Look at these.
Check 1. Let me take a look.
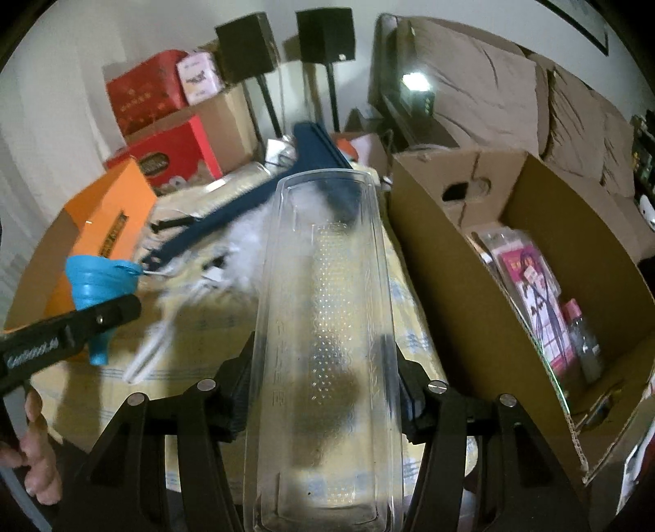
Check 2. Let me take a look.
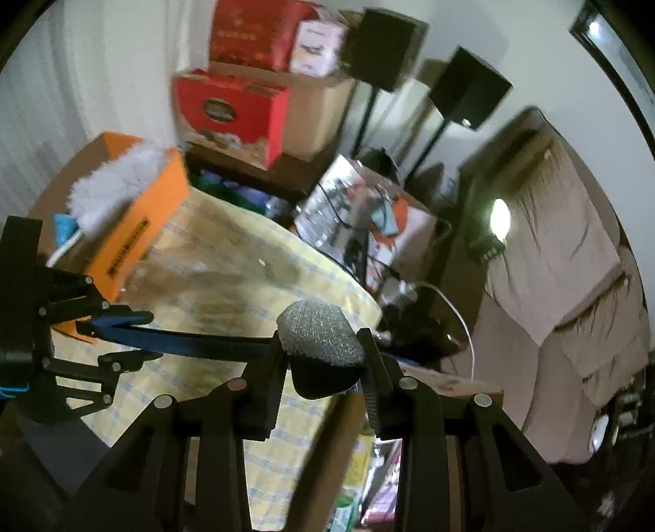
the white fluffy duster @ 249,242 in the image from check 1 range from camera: 19.7 centimeters
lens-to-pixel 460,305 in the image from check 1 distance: 18.3 centimeters
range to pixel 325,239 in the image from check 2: 57.9 centimeters
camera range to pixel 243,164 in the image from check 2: 67.0 centimeters
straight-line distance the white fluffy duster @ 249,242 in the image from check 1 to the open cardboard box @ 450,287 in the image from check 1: 17.1 centimeters
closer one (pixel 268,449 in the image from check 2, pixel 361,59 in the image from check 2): pixel 268,449 in the image from check 2
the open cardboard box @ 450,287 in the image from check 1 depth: 19.4 centimeters
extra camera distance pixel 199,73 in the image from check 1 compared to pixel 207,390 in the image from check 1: 43.3 centimeters
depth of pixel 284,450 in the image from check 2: 25.7 centimeters
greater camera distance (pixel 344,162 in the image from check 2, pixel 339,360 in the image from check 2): pixel 344,162 in the image from check 2
